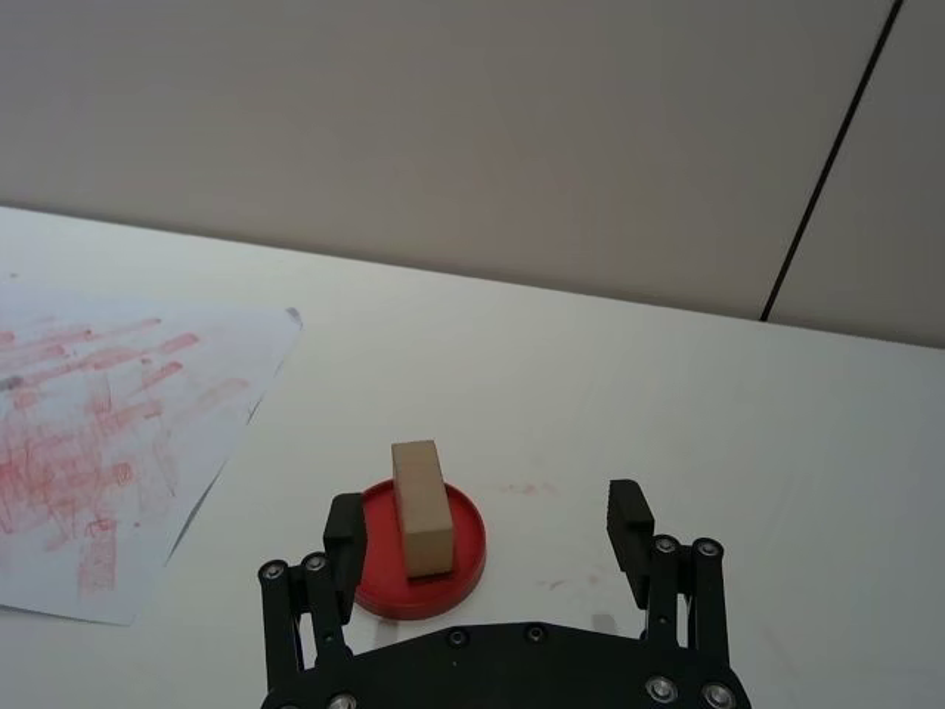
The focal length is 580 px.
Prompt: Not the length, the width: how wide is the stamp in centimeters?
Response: Roughly 2.0 cm

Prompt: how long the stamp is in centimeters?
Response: Roughly 5.5 cm

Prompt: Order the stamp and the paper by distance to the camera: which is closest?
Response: The stamp

